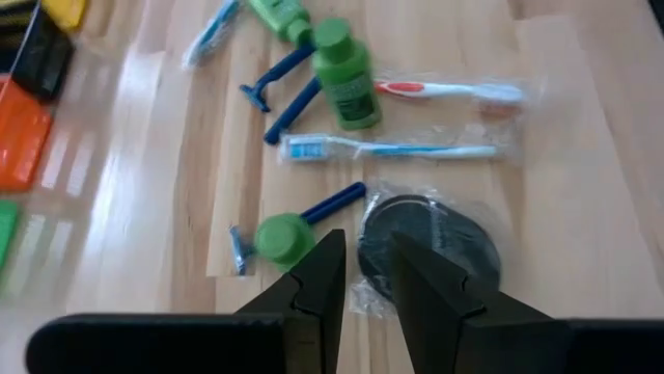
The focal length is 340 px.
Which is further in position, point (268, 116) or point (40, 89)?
point (40, 89)

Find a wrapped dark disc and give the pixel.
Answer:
(435, 247)

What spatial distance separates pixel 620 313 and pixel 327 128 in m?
0.241

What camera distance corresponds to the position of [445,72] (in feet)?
0.938

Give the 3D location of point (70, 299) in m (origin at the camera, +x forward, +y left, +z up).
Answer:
(0.296, 0.235, -0.097)

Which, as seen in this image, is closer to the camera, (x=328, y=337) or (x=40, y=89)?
(x=328, y=337)

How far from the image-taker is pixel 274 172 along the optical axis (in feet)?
0.955

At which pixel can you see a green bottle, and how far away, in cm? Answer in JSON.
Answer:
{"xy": [282, 238], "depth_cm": 16.8}

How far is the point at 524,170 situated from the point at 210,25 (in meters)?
0.335

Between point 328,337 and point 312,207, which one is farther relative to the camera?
point 312,207

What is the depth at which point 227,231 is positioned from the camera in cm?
28.3

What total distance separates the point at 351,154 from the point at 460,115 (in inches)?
3.64

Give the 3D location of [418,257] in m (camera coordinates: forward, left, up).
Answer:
(0.083, -0.021, -0.016)

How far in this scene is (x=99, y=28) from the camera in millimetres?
410

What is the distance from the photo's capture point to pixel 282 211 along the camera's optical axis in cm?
27.8

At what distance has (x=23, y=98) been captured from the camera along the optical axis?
0.350m

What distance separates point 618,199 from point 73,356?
291mm

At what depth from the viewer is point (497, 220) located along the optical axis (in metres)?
0.238

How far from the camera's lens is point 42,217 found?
33.3 centimetres
